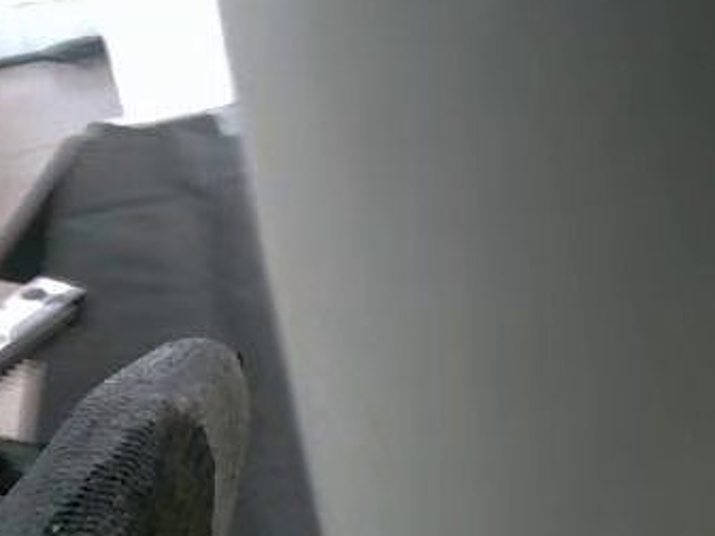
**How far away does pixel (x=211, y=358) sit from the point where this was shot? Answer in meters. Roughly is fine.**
Roughly 0.09 m.

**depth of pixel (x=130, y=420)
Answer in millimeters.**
Roughly 78 mm.

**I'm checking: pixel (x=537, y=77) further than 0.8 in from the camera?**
Yes.

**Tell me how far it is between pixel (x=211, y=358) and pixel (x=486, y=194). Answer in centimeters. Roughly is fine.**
Roughly 5 cm.

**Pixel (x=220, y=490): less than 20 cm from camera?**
Yes.

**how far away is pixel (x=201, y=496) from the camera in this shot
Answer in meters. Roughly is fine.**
Roughly 0.08 m.

